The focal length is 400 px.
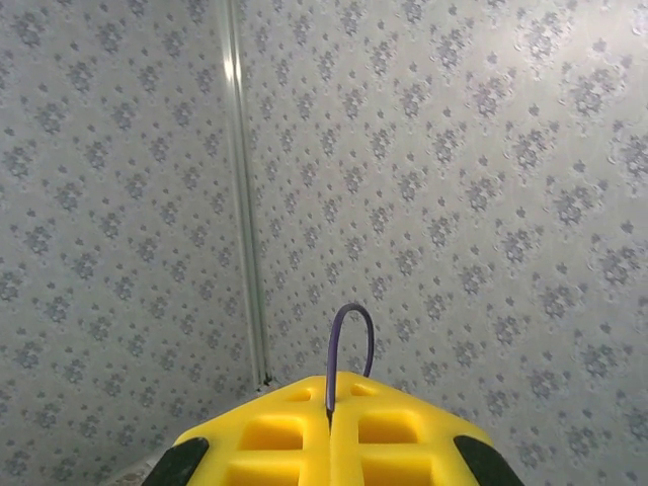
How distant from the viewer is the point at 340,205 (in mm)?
746

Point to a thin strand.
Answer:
(332, 356)

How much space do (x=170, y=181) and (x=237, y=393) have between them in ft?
1.91

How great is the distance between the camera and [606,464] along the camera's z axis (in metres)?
0.52

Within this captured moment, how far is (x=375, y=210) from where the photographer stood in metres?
0.69

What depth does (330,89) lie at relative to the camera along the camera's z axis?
696mm

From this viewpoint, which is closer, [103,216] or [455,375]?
[455,375]

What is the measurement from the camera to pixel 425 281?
0.66 m

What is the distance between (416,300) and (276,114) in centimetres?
46.1

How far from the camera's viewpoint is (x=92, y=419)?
0.78 meters

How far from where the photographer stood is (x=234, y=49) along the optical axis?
829 millimetres

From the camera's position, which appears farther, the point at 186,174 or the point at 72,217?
the point at 186,174

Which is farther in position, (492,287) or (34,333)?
(34,333)

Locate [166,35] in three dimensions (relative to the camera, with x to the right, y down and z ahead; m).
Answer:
(-0.303, -0.396, 0.746)

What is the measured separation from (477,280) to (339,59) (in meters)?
0.43

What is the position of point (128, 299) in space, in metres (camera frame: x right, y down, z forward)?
(-0.395, 0.112, 0.787)

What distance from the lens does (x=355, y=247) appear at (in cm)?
74.7

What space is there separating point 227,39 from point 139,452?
2.996 ft
